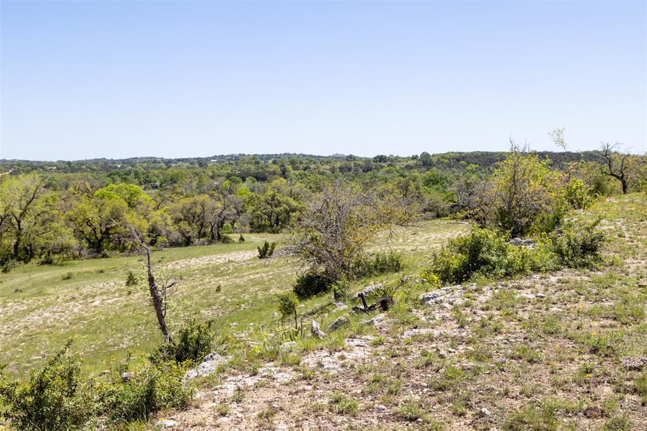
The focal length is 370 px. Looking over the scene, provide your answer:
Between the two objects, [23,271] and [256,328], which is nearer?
[256,328]

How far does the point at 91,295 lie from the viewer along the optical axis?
29312 millimetres

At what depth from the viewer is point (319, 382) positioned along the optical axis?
8.34 meters

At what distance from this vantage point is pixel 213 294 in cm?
2589

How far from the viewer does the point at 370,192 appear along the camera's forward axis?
27.1 metres

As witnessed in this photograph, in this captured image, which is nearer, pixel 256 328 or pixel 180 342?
pixel 180 342

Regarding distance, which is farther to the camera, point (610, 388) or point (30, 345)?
point (30, 345)

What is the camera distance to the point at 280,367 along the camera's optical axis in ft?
30.5

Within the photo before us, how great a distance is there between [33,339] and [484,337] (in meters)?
22.8

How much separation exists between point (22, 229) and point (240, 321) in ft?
144

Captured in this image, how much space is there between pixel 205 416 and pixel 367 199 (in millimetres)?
18701

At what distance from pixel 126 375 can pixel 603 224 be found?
69.7ft

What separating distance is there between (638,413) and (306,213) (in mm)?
18662

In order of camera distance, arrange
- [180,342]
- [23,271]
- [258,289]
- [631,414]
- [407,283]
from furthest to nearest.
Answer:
[23,271] > [258,289] > [407,283] > [180,342] > [631,414]

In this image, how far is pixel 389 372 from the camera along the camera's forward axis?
326 inches

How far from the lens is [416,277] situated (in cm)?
1684

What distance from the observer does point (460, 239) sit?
16188 millimetres

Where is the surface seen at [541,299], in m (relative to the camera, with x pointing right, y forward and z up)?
(6.58, 11.20, -2.54)

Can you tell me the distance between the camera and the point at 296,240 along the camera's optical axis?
22.7 m

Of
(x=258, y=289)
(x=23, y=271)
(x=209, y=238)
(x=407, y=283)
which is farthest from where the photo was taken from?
(x=209, y=238)

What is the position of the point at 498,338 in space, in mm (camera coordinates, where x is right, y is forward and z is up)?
(4393, 9312, -3079)

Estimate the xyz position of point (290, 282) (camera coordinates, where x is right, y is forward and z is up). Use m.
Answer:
(-2.30, 26.31, -4.72)

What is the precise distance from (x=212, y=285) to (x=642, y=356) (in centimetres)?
2667
